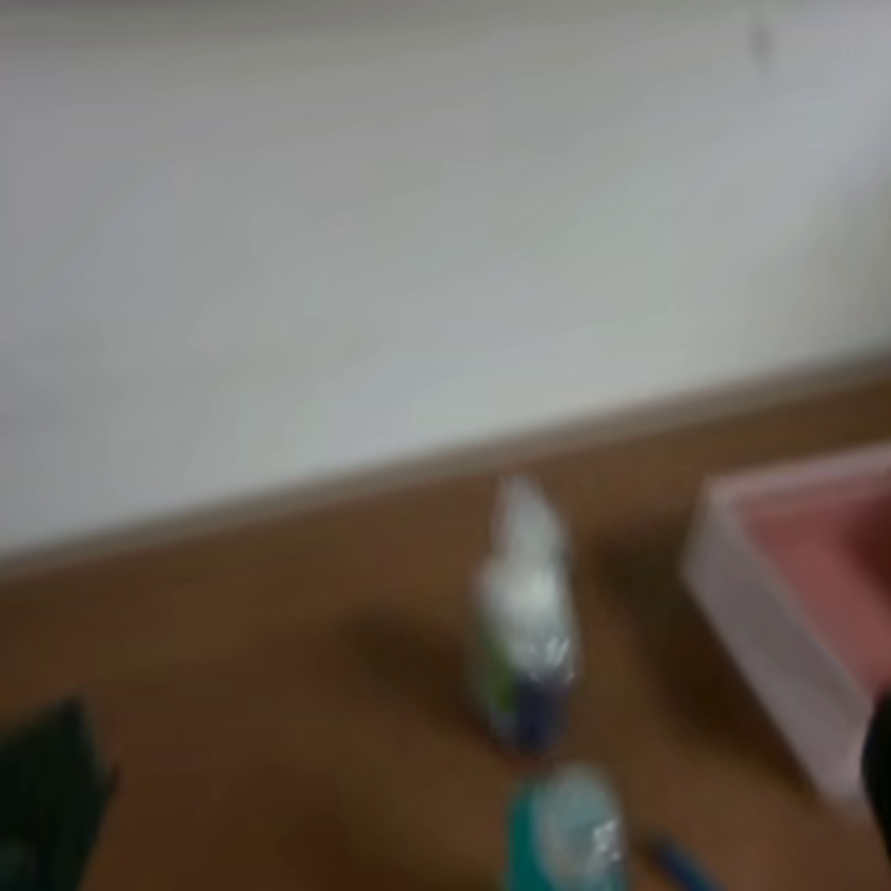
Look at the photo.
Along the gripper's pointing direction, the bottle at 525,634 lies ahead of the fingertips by 11 in.
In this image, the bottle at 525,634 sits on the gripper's right.
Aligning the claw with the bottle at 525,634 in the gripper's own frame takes 1 in to the right and 9 in down.
